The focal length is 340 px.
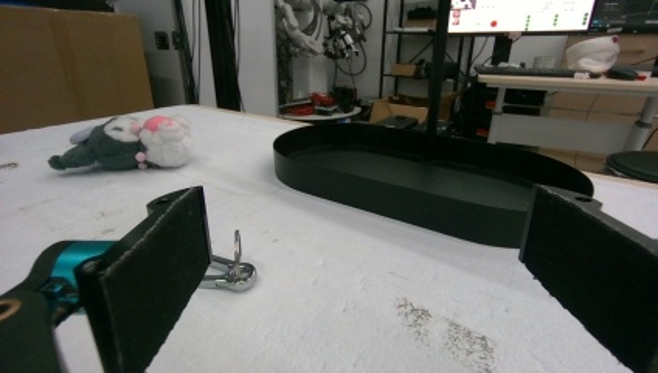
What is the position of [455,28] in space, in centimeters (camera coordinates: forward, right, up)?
(157.6, 59.4, 73.7)

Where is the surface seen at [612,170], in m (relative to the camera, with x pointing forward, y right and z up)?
(0.951, 0.805, 0.045)

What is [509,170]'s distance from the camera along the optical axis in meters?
0.346

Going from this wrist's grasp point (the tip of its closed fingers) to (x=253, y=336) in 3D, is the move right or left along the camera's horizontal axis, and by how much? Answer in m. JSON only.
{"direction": "left", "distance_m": 0.045}

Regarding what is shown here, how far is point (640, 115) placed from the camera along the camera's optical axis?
1434 mm

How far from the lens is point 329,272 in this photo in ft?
0.672

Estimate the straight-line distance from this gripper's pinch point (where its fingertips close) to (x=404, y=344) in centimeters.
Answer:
8.5

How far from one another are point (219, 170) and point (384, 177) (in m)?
0.175

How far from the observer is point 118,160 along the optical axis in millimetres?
349

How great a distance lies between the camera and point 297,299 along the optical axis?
185 mm

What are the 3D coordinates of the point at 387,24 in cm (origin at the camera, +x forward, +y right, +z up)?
(318.0, 55.0, 152.9)

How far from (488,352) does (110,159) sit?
1.214ft

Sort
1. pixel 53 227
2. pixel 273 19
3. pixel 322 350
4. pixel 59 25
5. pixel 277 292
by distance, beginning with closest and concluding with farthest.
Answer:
pixel 322 350
pixel 277 292
pixel 53 227
pixel 59 25
pixel 273 19

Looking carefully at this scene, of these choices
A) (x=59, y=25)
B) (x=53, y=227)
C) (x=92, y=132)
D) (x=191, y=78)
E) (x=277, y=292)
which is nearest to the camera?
(x=277, y=292)

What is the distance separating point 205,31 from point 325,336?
5.132 ft

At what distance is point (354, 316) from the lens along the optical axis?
173 millimetres

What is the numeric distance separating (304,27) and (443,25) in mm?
2707

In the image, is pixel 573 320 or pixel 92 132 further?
pixel 92 132

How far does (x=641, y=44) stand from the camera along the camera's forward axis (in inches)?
57.88

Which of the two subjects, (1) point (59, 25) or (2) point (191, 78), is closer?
(2) point (191, 78)

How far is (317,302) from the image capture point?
182mm

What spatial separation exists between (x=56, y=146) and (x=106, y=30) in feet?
5.339

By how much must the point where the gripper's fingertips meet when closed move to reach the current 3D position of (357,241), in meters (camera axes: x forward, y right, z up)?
(0.123, 0.011, -0.032)

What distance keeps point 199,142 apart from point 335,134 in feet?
0.629

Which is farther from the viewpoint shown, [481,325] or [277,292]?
[277,292]

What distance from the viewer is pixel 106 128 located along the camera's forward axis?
0.341m

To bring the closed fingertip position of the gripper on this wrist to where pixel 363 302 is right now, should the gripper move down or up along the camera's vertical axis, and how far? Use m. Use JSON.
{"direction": "down", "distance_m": 0.056}
